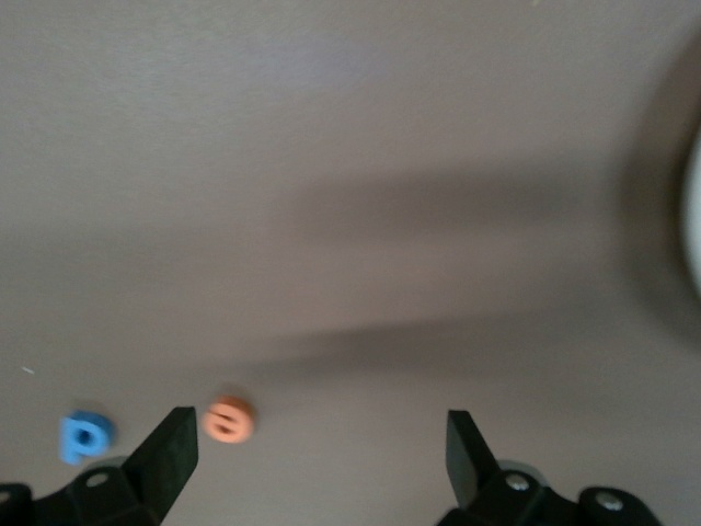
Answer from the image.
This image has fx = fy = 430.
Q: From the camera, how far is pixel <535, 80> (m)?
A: Around 0.188m.
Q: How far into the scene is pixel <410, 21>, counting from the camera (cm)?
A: Around 18.3cm.
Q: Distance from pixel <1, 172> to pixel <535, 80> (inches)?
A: Around 10.2in.
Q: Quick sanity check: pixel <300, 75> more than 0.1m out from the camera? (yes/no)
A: Yes.
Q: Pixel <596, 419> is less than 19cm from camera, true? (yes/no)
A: No.
